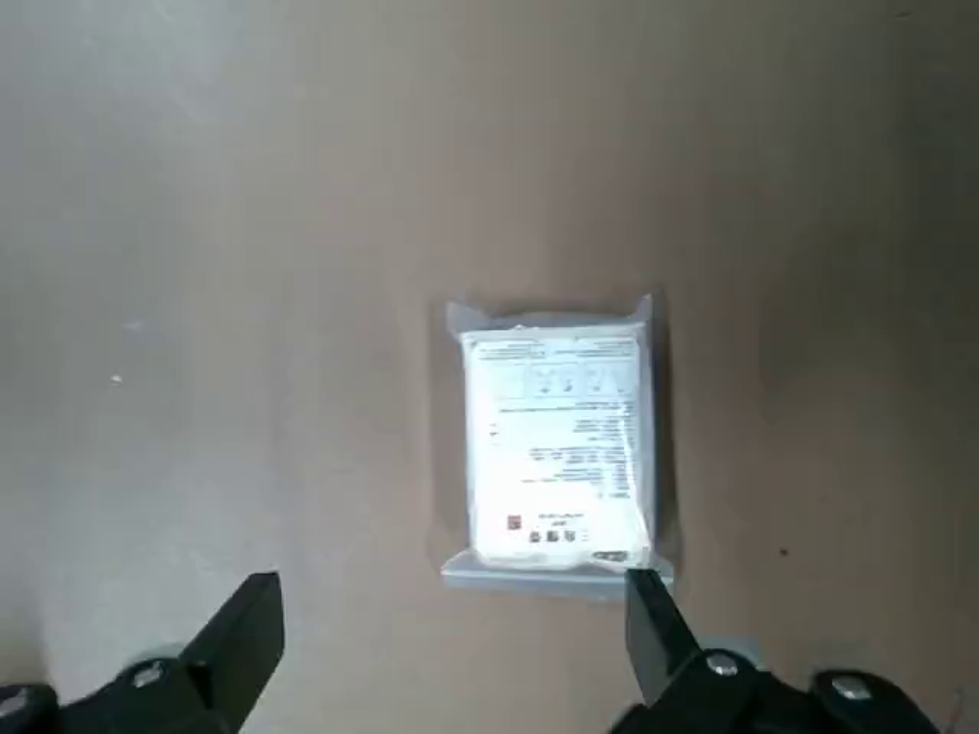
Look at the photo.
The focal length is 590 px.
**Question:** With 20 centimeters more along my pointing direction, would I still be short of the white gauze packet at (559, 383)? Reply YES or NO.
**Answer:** NO

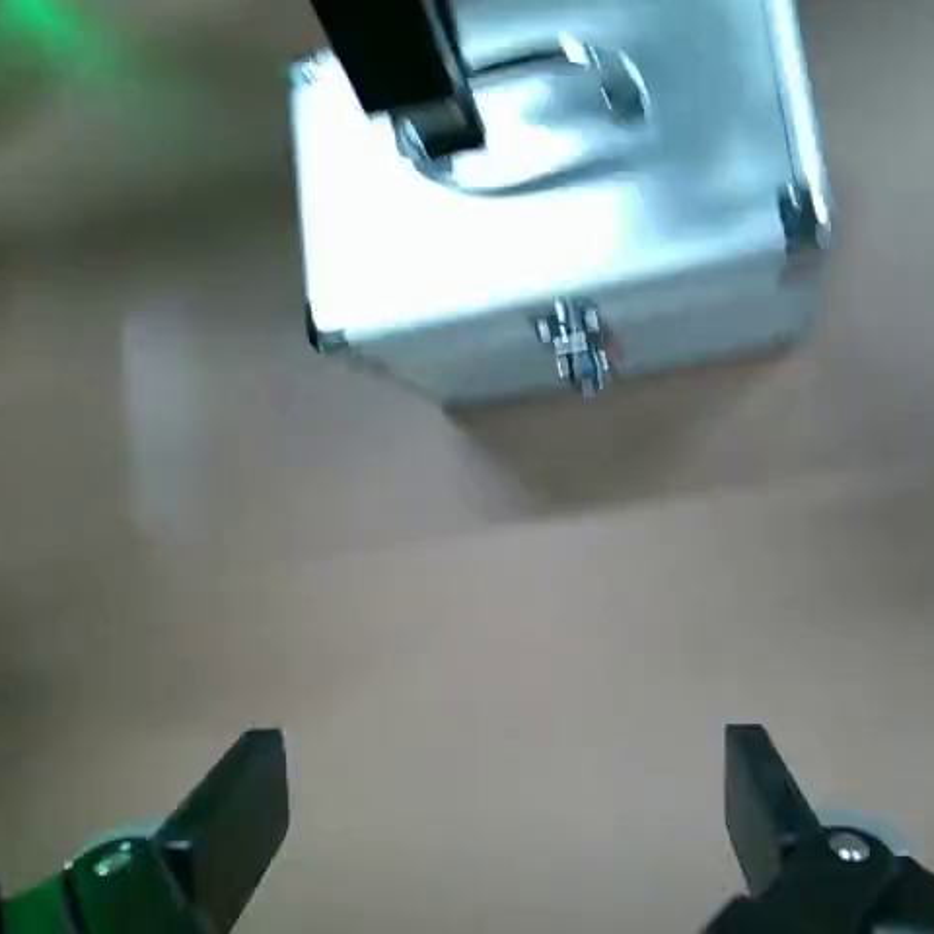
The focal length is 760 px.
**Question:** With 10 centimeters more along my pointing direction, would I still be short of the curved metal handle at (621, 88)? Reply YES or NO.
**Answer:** YES

